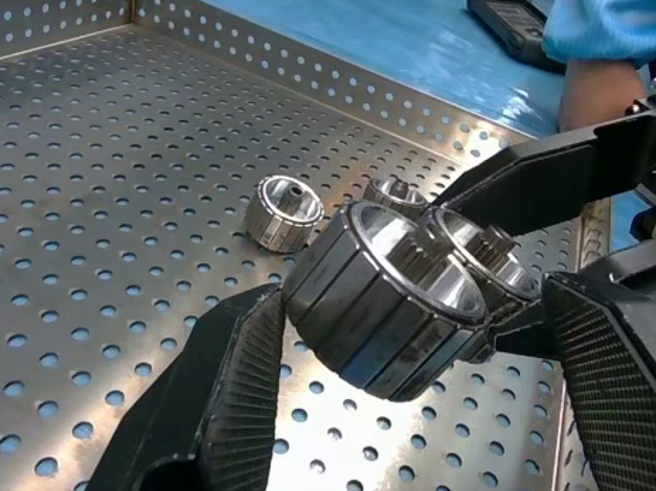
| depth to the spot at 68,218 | 265 mm |
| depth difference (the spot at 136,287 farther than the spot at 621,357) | 170 mm |
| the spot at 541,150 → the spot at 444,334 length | 66 mm |
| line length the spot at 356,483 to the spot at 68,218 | 175 mm |
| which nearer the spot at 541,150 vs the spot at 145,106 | The spot at 541,150 |
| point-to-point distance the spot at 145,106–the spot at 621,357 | 344 mm |
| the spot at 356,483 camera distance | 198 mm |
